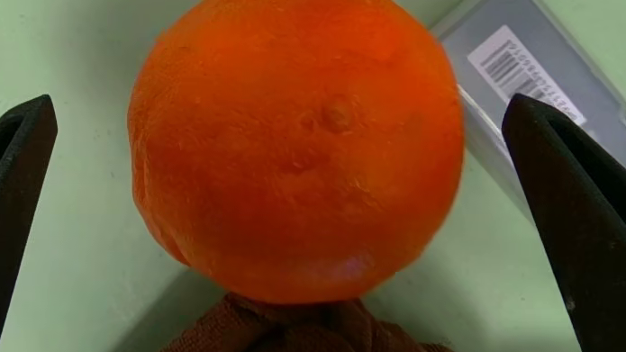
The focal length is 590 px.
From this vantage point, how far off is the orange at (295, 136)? Looks like 10.2 cm.
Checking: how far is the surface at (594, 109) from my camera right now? 16.7 cm.
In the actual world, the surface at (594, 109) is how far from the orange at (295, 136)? Somewhere around 10.2 cm.
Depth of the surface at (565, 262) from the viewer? The depth is 10.2 cm.
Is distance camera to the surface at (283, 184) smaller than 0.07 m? no
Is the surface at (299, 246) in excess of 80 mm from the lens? yes
